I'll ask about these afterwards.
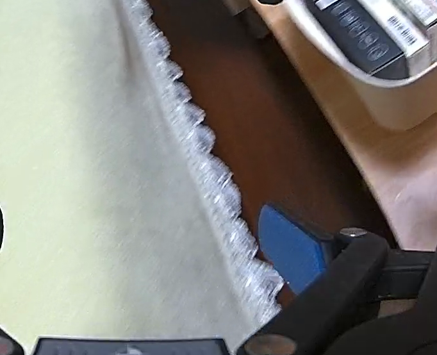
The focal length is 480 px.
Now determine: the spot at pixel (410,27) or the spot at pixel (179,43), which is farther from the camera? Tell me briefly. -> Looks like the spot at pixel (179,43).
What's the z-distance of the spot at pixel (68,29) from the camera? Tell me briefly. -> Estimated at 0.414 m.
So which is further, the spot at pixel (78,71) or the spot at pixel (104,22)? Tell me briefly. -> the spot at pixel (104,22)
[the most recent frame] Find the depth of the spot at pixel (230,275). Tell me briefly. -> I'd estimate 0.434 m.
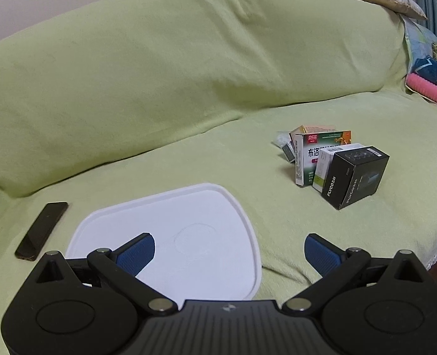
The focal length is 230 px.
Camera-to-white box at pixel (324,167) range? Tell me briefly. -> Close to 0.346 m.
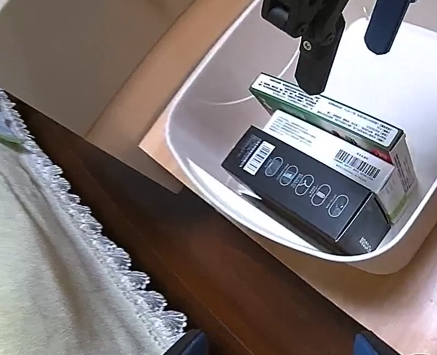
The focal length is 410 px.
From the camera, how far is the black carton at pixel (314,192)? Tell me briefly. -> 0.288 m.
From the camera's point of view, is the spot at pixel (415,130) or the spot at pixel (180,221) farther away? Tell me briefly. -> The spot at pixel (180,221) is further.
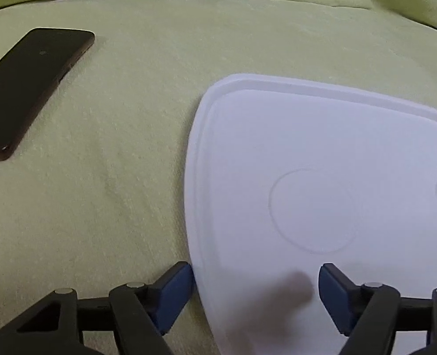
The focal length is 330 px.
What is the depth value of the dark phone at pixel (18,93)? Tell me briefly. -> Maybe 0.221 m.
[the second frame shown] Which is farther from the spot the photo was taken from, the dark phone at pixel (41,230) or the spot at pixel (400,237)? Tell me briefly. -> My answer is the dark phone at pixel (41,230).
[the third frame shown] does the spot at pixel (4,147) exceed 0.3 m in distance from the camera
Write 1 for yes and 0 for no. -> 1
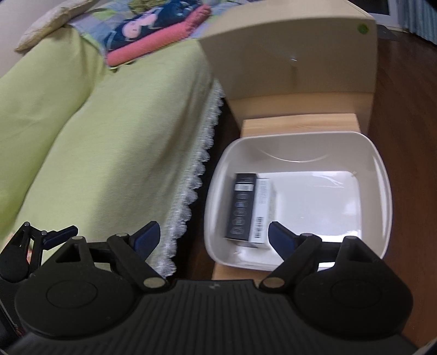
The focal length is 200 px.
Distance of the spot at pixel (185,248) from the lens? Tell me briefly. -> It's 0.644 m away.
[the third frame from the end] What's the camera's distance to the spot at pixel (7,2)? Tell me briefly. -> Approximately 0.380 m.
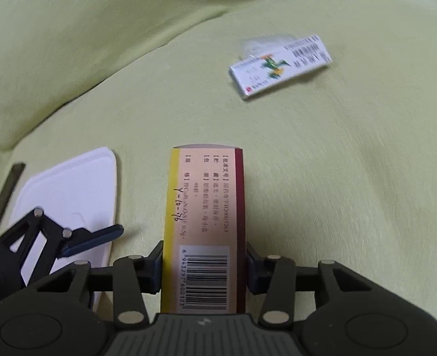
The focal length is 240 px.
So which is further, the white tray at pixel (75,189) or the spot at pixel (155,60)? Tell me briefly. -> The spot at pixel (155,60), by depth.
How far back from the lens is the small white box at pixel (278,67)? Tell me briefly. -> Somewhere near 0.262 m.
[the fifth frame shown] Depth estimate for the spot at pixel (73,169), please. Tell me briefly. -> Estimated at 0.410 m.
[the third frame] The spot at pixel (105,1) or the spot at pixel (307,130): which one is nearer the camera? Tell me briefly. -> The closer one is the spot at pixel (307,130).
